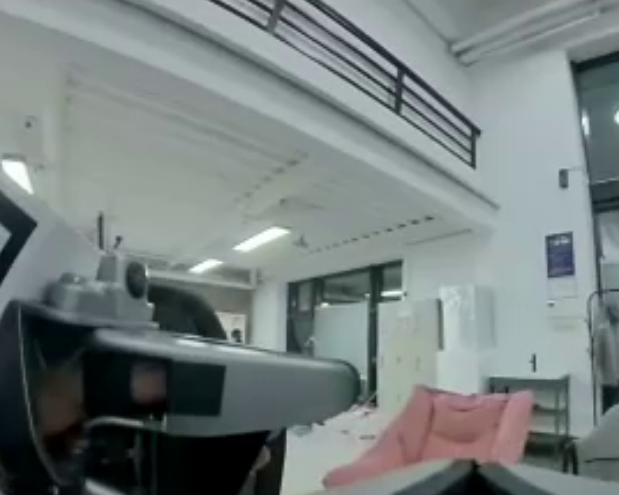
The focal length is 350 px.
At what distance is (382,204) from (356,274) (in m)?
1.852

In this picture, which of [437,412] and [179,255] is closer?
[437,412]

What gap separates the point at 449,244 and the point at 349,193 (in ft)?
4.473

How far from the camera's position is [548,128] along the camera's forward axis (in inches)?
120.39

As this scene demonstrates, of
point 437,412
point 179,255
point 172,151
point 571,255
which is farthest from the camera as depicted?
point 179,255

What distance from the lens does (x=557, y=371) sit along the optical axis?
252.3 centimetres

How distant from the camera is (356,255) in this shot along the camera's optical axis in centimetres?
531.0

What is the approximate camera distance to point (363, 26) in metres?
3.210

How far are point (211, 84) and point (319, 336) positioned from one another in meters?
4.412

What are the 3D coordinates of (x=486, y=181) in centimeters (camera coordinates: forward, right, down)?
(355.6, 191.6, -80.0)

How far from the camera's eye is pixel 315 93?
246.9cm

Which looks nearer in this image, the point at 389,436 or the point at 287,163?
the point at 389,436

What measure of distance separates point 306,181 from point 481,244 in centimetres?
201.6

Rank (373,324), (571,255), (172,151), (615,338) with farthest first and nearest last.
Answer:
(373,324)
(172,151)
(571,255)
(615,338)

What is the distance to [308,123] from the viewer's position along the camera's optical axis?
2.488 meters

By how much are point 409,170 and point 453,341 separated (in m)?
1.809

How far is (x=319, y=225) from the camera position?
4.778 m

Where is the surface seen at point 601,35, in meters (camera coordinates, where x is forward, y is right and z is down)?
(2.606, 2.867, -2.526)

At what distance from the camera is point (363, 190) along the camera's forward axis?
11.789 feet

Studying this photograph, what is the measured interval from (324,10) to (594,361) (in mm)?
3903

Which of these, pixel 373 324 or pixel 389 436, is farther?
pixel 373 324

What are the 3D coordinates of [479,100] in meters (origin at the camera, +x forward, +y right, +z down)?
(3.938, 1.994, -1.954)

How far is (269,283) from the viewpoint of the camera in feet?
22.412
